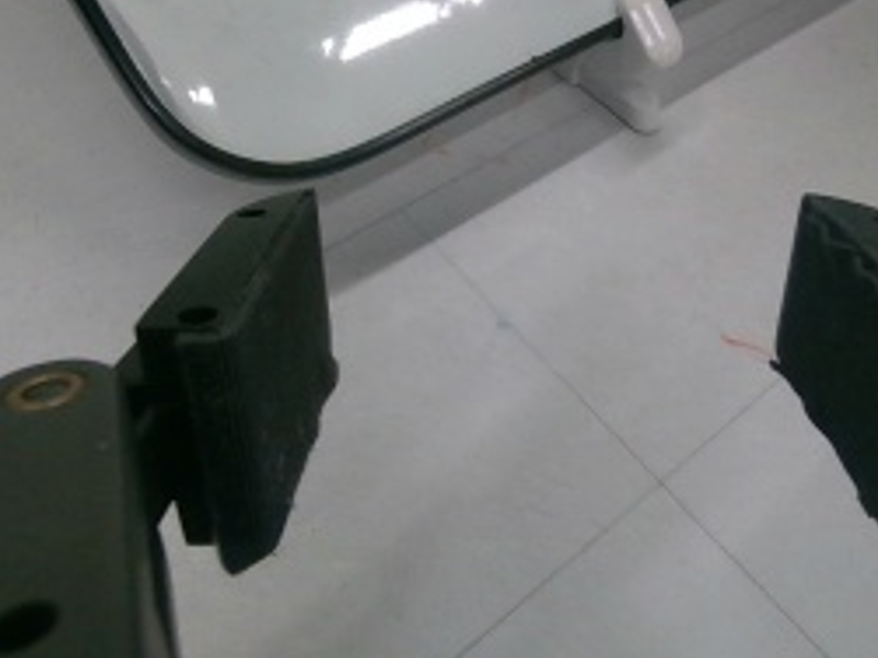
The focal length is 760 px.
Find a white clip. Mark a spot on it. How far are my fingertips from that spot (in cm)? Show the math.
Where the fingertips would meet: at (544, 286), depth ~ 10.8 cm
White clip: at (617, 68), depth ~ 20.3 cm
Forward = object depth - fingertip depth = 20.3 - 10.8 = 9.5 cm
Right of the fingertips ~ 2.4 cm
Down from the fingertips ~ -6.3 cm
Straight-line distance = sqrt(forward**2 + right**2 + down**2) = sqrt(9.5**2 + 2.4**2 + (-6.3)**2) = 11.6 cm
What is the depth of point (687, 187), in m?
0.205
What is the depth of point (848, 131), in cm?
22.3
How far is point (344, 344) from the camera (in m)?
0.169
